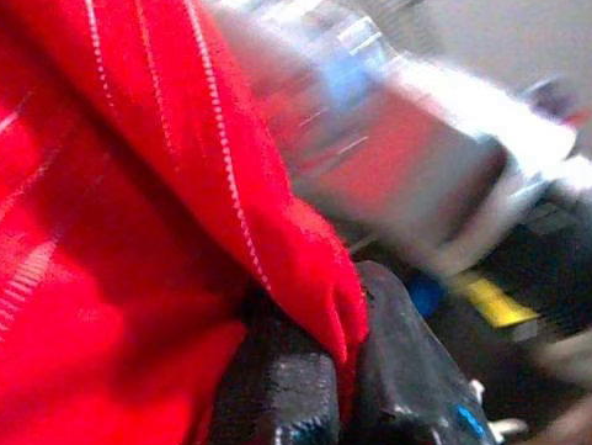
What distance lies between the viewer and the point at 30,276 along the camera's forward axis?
6.8 centimetres

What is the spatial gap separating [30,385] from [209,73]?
4.7 centimetres

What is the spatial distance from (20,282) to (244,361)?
0.107ft

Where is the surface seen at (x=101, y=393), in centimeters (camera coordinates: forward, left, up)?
(6.9, 2.7, -2.4)

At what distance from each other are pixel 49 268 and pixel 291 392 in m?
0.039

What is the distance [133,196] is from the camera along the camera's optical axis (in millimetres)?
74

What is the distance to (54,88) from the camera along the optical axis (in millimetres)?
72

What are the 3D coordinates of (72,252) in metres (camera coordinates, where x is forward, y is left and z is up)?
(0.072, 0.033, -0.004)

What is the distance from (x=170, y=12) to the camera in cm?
6.6

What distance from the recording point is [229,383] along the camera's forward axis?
0.062 m

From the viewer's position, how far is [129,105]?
0.217 ft

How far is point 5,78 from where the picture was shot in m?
0.071

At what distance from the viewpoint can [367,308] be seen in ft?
0.233

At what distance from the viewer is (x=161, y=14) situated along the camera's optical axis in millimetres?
66

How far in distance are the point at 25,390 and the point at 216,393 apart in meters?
0.025

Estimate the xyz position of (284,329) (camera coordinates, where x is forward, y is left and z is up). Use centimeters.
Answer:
(6.7, 0.1, -1.4)

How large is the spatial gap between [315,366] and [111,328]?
31 millimetres

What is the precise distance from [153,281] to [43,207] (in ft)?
0.062
